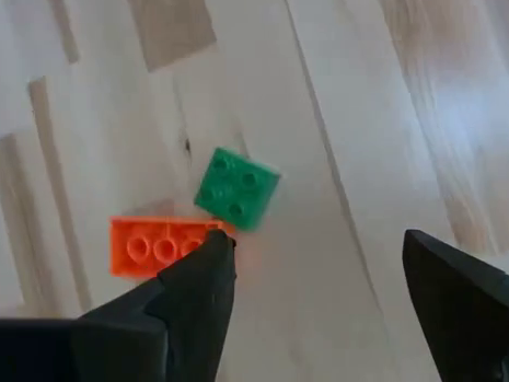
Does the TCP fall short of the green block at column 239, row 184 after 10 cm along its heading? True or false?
False
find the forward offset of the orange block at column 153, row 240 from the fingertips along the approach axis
6.8 cm
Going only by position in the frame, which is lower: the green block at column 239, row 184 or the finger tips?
The finger tips
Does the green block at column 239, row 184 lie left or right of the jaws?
Left
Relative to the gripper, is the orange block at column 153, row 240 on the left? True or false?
True
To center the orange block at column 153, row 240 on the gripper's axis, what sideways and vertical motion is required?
Left by 7.9 cm, then down by 3.5 cm
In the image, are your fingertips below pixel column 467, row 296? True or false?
False
